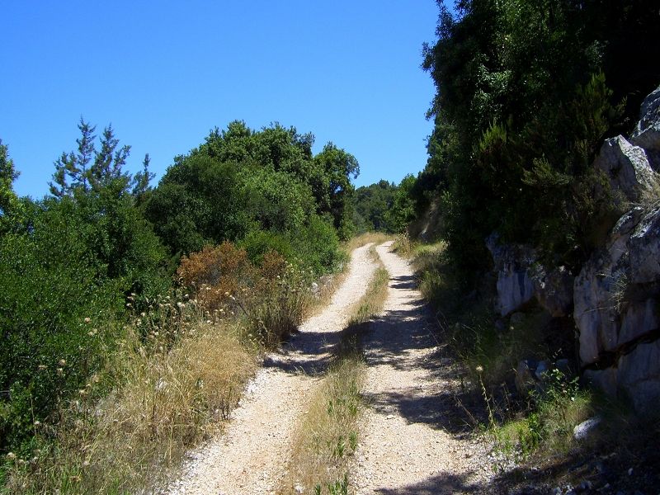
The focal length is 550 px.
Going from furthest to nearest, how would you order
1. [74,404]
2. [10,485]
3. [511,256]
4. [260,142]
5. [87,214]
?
[260,142] > [87,214] > [511,256] > [74,404] > [10,485]

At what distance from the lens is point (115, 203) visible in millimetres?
11602

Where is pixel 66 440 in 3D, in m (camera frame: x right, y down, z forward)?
(-2.77, 2.02, 5.82)

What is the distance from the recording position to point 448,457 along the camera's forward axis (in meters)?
5.98

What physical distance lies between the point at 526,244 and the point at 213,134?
2863cm

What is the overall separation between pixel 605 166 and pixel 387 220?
4875 centimetres

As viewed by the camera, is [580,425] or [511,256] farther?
[511,256]

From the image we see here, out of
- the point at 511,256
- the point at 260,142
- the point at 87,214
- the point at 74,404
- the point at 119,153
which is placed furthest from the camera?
the point at 119,153

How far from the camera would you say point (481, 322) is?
9.84 meters

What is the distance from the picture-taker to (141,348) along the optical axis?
23.7 ft

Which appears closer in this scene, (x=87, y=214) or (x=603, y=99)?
(x=603, y=99)

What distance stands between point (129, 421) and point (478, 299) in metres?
7.43

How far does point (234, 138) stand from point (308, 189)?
17.9 ft

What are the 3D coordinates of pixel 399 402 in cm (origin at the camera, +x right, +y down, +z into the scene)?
(100, 223, 797)

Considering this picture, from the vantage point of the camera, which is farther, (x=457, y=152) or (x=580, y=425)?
(x=457, y=152)

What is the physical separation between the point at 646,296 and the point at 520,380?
82.8 inches

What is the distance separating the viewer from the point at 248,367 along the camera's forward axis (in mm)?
9234

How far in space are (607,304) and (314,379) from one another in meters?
5.01

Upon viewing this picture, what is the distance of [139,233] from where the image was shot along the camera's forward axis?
39.1 feet

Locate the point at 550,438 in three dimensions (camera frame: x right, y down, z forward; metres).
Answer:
(2.11, 1.82, 5.29)

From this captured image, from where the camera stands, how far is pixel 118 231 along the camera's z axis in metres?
11.5

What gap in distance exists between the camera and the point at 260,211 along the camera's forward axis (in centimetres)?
2109

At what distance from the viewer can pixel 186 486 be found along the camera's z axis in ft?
18.6
